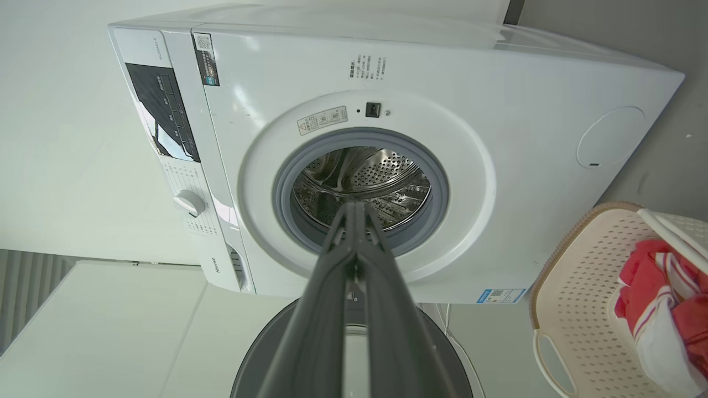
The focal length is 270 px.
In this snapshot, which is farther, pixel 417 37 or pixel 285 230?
pixel 285 230

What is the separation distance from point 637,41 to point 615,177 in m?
0.25

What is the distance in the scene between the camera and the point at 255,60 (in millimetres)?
358

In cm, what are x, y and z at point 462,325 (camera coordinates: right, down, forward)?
(46.4, 53.5, 113.5)

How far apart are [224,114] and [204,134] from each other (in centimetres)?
5.8

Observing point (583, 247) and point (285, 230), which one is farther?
point (285, 230)

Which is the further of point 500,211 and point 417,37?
point 500,211

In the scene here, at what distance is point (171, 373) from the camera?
41.16 inches

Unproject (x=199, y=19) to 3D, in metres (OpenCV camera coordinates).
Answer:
(-0.217, -0.256, 0.384)

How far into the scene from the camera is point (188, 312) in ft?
4.14

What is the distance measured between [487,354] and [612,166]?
76.5cm

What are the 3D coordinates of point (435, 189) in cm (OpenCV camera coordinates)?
(15.6, -1.5, 50.9)

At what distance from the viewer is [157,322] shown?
3.989 feet

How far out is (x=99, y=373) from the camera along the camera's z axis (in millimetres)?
1029

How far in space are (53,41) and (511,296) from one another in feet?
5.29

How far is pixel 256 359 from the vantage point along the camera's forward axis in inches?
21.77

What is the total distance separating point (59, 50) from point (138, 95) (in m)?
0.85

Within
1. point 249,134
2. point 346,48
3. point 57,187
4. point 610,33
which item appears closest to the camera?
point 346,48

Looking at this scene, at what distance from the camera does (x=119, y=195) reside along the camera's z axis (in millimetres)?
1215

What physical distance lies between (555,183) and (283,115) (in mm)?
484

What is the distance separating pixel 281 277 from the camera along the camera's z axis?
2.167 ft

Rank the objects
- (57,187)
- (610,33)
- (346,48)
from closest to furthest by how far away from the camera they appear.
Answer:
(346,48) < (610,33) < (57,187)

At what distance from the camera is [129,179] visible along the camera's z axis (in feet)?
3.82
